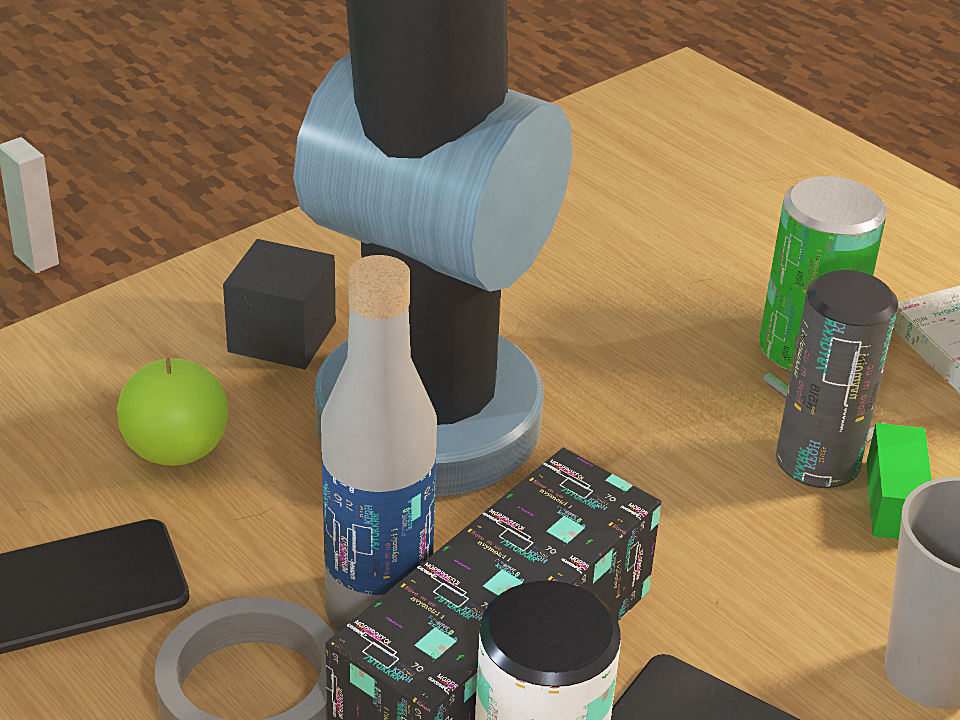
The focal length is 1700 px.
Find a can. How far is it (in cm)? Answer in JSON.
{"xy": [835, 377], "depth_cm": 100.1}
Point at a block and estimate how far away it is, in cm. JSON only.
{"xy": [894, 473], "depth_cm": 102.3}
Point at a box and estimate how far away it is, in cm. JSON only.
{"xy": [454, 586], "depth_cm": 87.9}
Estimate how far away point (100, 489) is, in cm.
103.4
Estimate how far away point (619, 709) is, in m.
0.903
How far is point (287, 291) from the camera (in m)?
1.106
